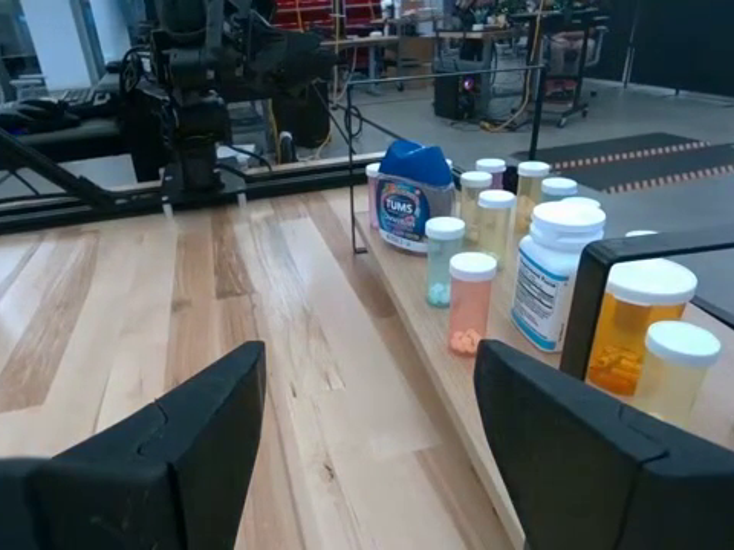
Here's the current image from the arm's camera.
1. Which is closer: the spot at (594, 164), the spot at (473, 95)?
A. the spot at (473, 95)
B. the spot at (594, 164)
B.
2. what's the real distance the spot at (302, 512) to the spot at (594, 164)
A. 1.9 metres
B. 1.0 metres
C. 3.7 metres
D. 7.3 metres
C.
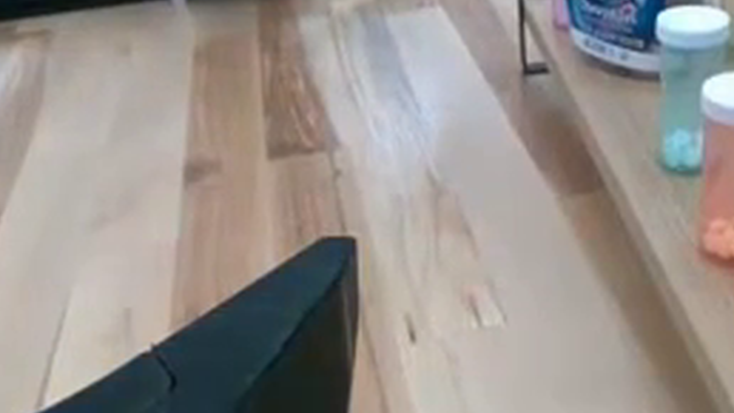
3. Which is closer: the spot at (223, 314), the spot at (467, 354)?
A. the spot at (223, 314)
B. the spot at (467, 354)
A.
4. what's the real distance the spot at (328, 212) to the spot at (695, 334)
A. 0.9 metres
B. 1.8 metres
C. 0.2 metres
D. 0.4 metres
C.
